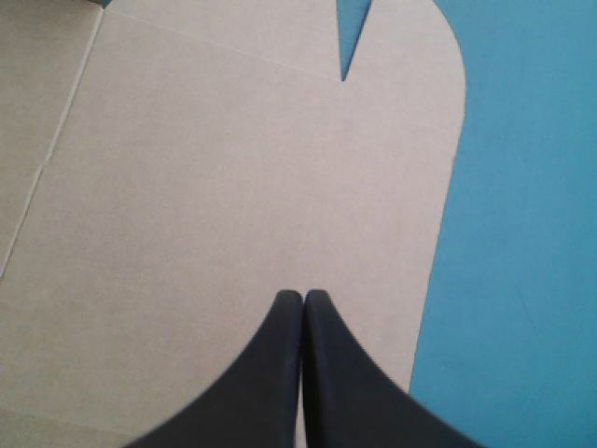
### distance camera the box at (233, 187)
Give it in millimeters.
331 mm

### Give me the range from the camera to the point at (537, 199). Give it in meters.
0.362 m

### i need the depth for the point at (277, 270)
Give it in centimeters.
32.6 cm

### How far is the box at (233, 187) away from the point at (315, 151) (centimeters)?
6.6 cm

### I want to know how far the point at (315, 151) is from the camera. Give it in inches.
13.5 in

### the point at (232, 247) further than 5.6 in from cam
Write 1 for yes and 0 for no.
1

